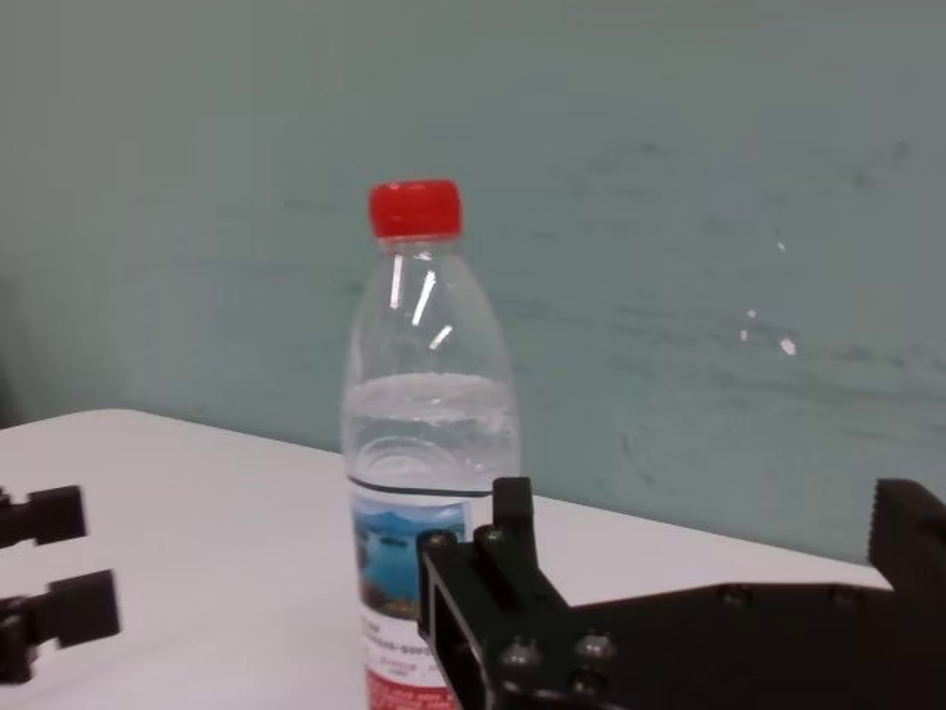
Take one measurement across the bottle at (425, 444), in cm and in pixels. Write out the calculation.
Physical span ≈ 6.2 cm
Endpoints: (342, 444), (519, 444)
Span in the image = 519 − 342 = 177 px
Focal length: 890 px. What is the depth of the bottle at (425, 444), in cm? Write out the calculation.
Depth = focal length × physical span ÷ span in the image = 890 × 6.2 ÷ 177 = 31.2 cm
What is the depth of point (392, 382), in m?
0.30
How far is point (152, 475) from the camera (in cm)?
73.4
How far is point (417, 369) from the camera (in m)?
0.30
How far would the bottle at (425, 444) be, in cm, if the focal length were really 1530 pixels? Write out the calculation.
Depth = focal length × physical span ÷ span in the image = 1530 × 6.2 ÷ 177 = 53.6 cm
